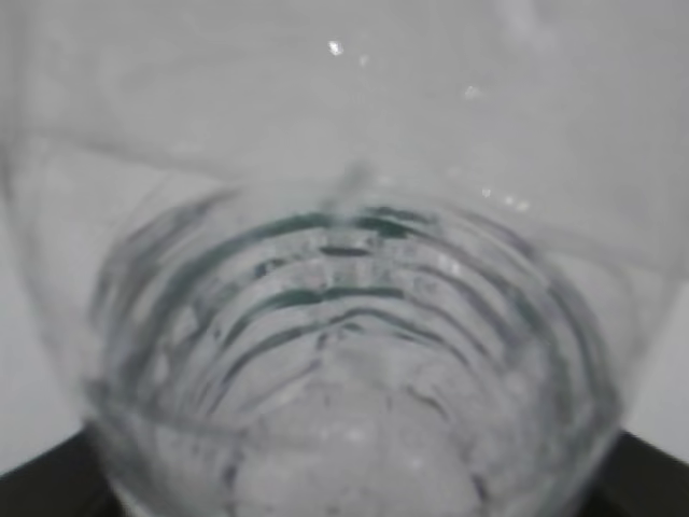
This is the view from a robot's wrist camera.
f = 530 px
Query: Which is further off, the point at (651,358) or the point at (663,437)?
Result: The point at (651,358) is the more distant one.
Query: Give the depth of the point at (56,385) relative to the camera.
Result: It's roughly 0.310 m from the lens.
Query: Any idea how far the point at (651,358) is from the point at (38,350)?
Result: The distance is about 0.415 m.
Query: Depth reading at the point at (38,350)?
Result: The depth is 0.328 m.
